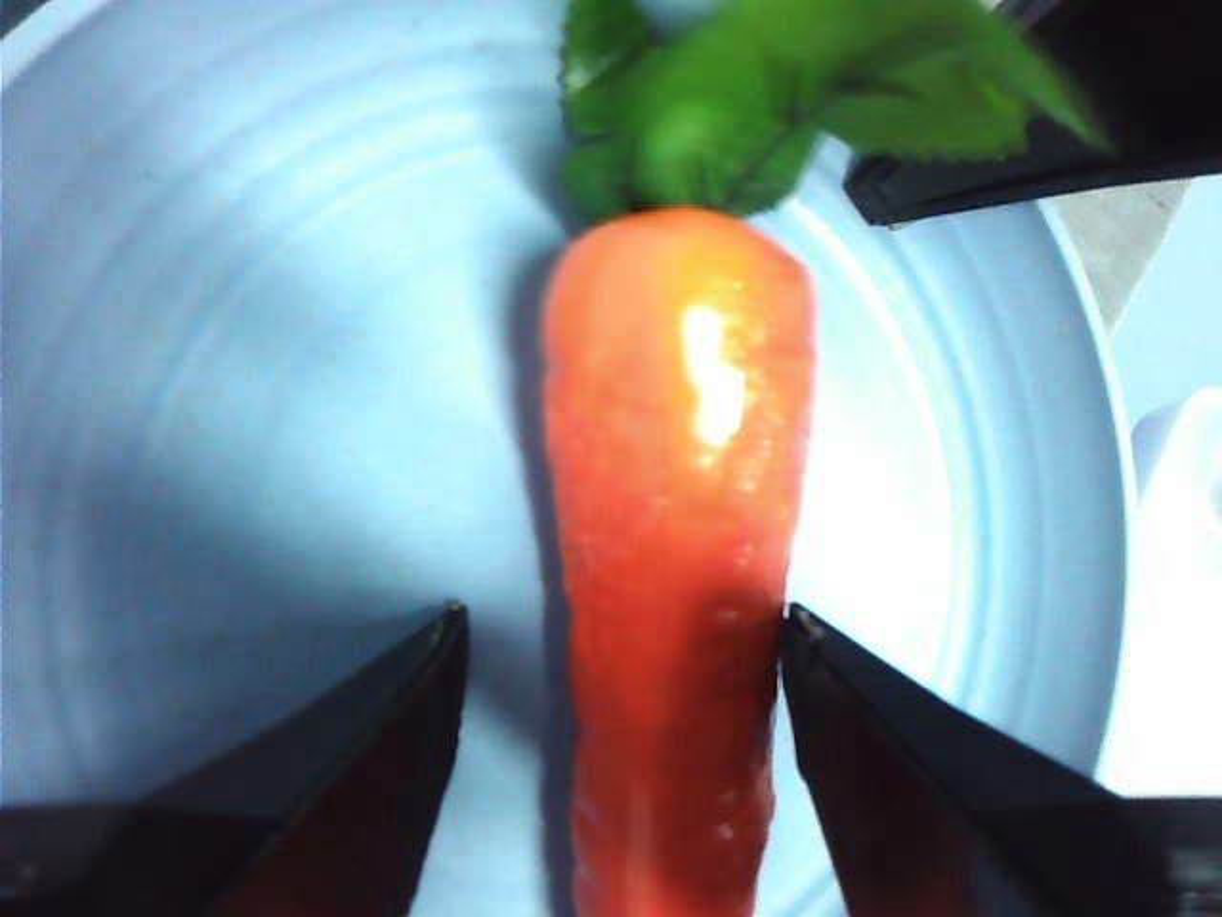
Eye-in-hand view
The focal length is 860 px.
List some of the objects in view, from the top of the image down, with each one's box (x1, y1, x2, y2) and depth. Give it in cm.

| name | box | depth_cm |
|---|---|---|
| light blue plate | [2, 0, 1127, 917] | 12.7 |
| orange toy carrot | [544, 0, 1098, 917] | 11.5 |

